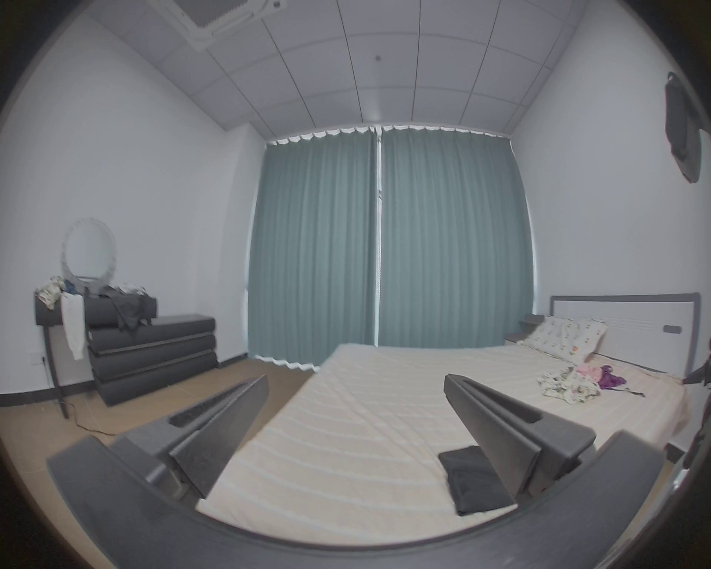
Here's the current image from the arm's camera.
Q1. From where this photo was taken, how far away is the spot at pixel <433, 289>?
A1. I'd estimate 1.85 m.

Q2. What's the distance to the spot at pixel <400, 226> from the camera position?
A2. About 1.92 m.

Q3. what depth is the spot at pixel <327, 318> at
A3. I'd say 2.00 m.

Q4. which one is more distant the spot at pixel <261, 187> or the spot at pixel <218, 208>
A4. It would be the spot at pixel <261, 187>.

